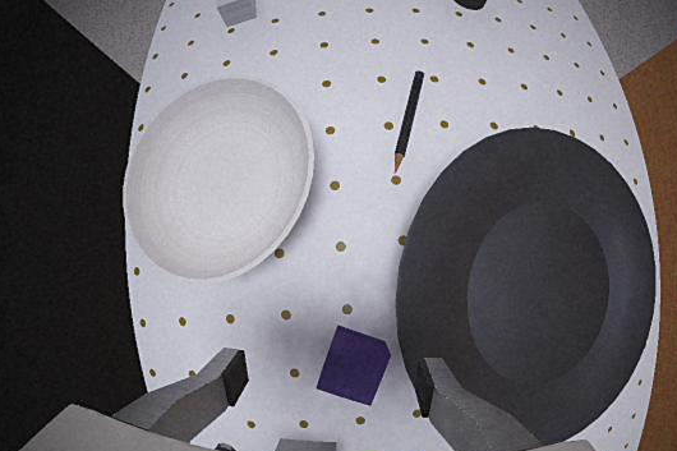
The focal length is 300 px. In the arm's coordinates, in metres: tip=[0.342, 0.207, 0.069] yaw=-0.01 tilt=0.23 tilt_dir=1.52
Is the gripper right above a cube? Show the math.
Cube: pixel (354, 366)
Where the gripper would land: (337, 341)
Error right in the image: about 0.010 m
Error up in the image: about -0.014 m
Image right, in the arm's axes = (cos(yaw), sin(yaw)) = (cos(-0.01), sin(-0.01)) = (1.000, -0.010)
Image up, in the arm's axes = (-sin(yaw), cos(yaw)) = (0.010, 1.000)
Move = error right * image right + error up * image up = 0.010 * (1.000, -0.010) + (-0.014) * (0.010, 1.000) = (0.010, -0.014) m
New position = tip + move = (0.342, 0.207) + (0.010, -0.014) = (0.352, 0.193) m
Length of the move = sqrt(0.010^2 + (-0.014)^2) = 0.017 m
Lined up (within 0.02 m)? 0.017 < 0.02, so yes
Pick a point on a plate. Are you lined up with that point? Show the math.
Plate: pixel (529, 280)
Where the gripper would land: (337, 341)
Error right in the image: about 0.137 m
Error up in the image: about 0.036 m
Image right, in the arm's axes = (cos(yaw), sin(yaw)) = (cos(-0.01), sin(-0.01)) = (1.000, -0.010)
Image up, in the arm's axes = (-sin(yaw), cos(yaw)) = (0.010, 1.000)
Move = error right * image right + error up * image up = 0.137 * (1.000, -0.010) + 0.036 * (0.010, 1.000) = (0.137, 0.035) m
New position = tip + move = (0.342, 0.207) + (0.137, 0.035) = (0.479, 0.242) m
Length of the move = sqrt(0.137^2 + 0.035^2) = 0.141 m
Lined up (within 0.02 m)? 0.141 >= 0.02, so no
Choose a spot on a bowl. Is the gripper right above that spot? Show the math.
Bowl: pixel (217, 179)
Where the gripper would land: (337, 341)
Error right in the image: about -0.092 m
Error up in the image: about 0.102 m
Image right, in the arm's axes = (cos(yaw), sin(yaw)) = (cos(-0.01), sin(-0.01)) = (1.000, -0.010)
Image up, in the arm's axes = (-sin(yaw), cos(yaw)) = (0.010, 1.000)
Move = error right * image right + error up * image up = -0.092 * (1.000, -0.010) + 0.102 * (0.010, 1.000) = (-0.091, 0.103) m
New position = tip + move = (0.342, 0.207) + (-0.091, 0.103) = (0.251, 0.310) m
Length of the move = sqrt((-0.091)^2 + 0.103^2) = 0.137 m
Lined up (within 0.02 m)? 0.137 >= 0.02, so no
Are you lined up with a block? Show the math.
Block: pixel (236, 4)
Where the gripper would land: (337, 341)
Error right in the image: about -0.101 m
Error up in the image: about 0.262 m
Image right, in the arm's axes = (cos(yaw), sin(yaw)) = (cos(-0.01), sin(-0.01)) = (1.000, -0.010)
Image up, in the arm's axes = (-sin(yaw), cos(yaw)) = (0.010, 1.000)
Move = error right * image right + error up * image up = -0.101 * (1.000, -0.010) + 0.262 * (0.010, 1.000) = (-0.098, 0.263) m
New position = tip + move = (0.342, 0.207) + (-0.098, 0.263) = (0.244, 0.470) m
Length of the move = sqrt((-0.098)^2 + 0.263^2) = 0.281 m
Lined up (within 0.02 m)? 0.281 >= 0.02, so no
